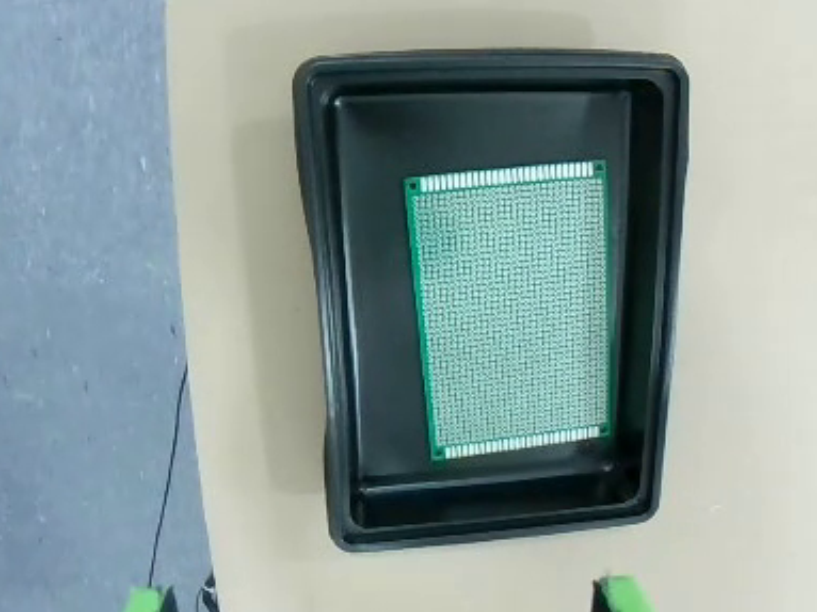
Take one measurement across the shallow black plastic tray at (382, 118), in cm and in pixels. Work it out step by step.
Actual size ≈ 13.2 cm
Opposite edges: (320, 303), (674, 289)
Apparent size = sqrt((674 - 320)^2 + (303 - 289)^2) = 354 px
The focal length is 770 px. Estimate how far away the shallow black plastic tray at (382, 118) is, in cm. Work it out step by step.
Depth = focal length * actual size / apparent size = 770 * 13.2 / 354 = 28.7 cm
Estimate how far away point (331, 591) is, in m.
0.348
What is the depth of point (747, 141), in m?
0.291
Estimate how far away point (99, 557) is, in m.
1.333
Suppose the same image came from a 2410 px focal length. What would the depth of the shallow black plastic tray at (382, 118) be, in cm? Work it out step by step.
Depth = focal length * actual size / apparent size = 2410 * 13.2 / 354 = 89.9 cm
